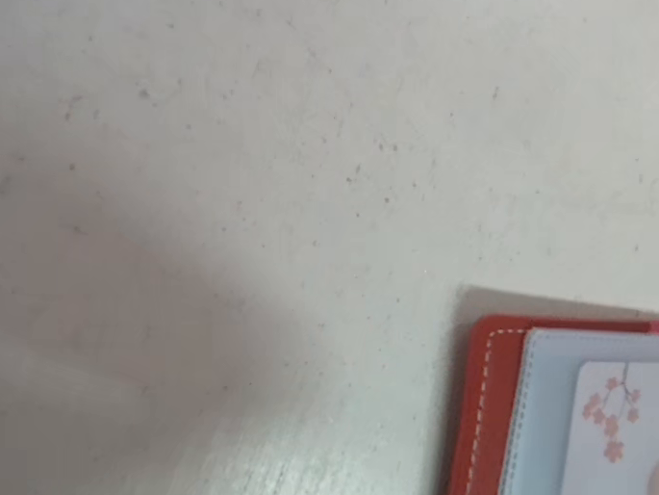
In this photo, of the surface at (605, 396) and the surface at (238, 377), the one closer to the camera is the surface at (238, 377).
Along the camera's viewing axis, the surface at (427, 219) is 13.2 centimetres out.
Between the surface at (623, 104) and the surface at (224, 435), the one closer to the camera is the surface at (224, 435).
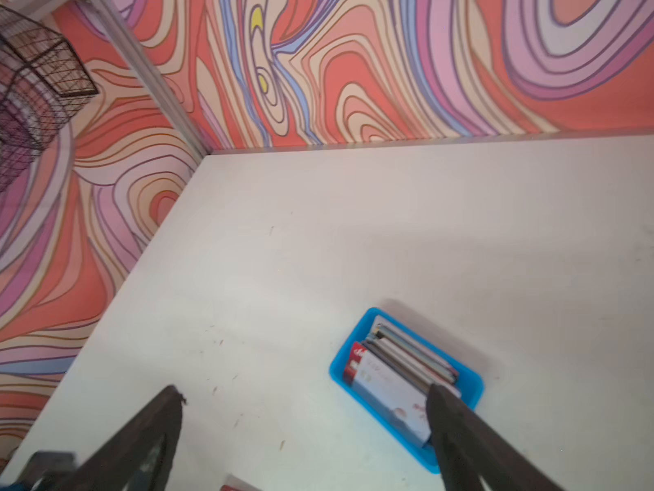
Along the camera's viewing axis, the surface at (402, 190) is 48.4 centimetres out.
Between the surface at (337, 348) and the surface at (81, 341), the one closer to the camera is the surface at (337, 348).
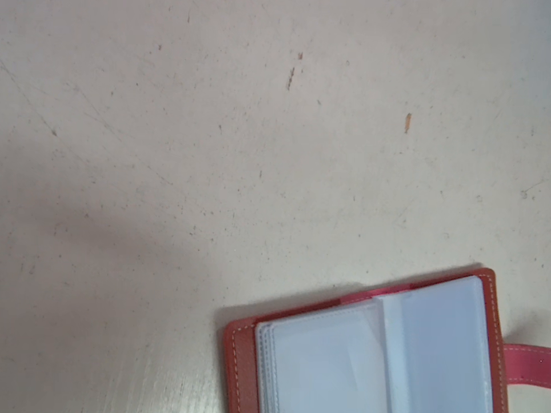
Along the camera's viewing axis, the surface at (264, 21) is 16.9 centimetres out.
Between the surface at (132, 240) and the surface at (368, 288), the one closer to the camera is the surface at (132, 240).
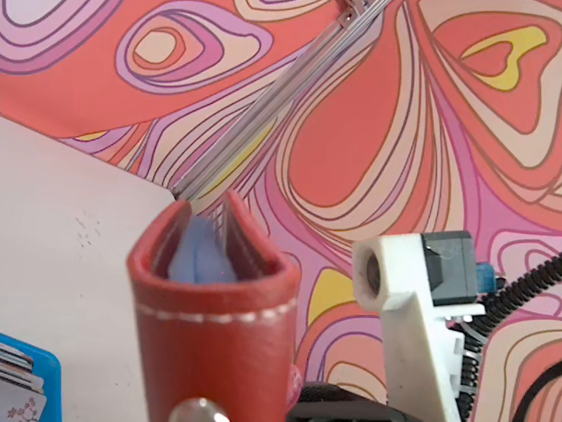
Along the camera's viewing axis, the surface at (484, 13) is 86.4 centimetres out.
Between the surface at (478, 309) and the surface at (415, 194), the one closer to the camera is the surface at (478, 309).
